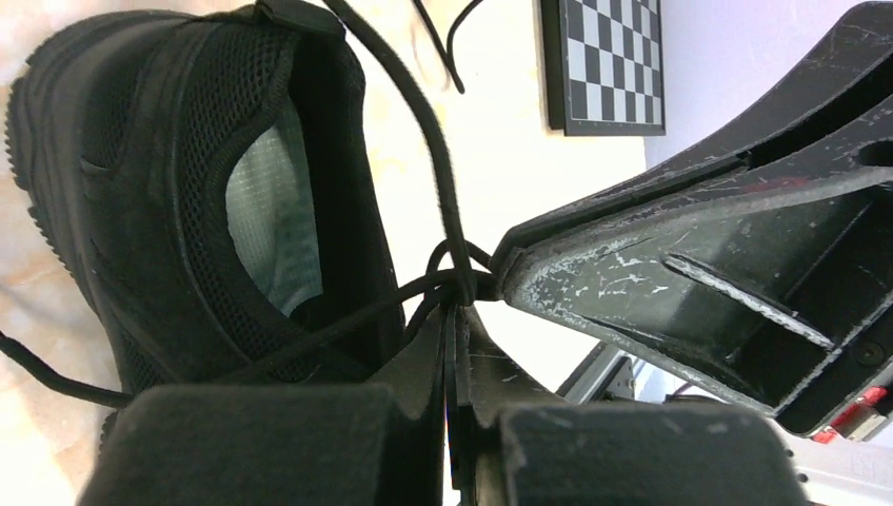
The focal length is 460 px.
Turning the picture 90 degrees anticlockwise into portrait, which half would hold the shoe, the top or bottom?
bottom

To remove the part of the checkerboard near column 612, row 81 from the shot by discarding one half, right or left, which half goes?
right

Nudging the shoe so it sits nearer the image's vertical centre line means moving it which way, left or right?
right

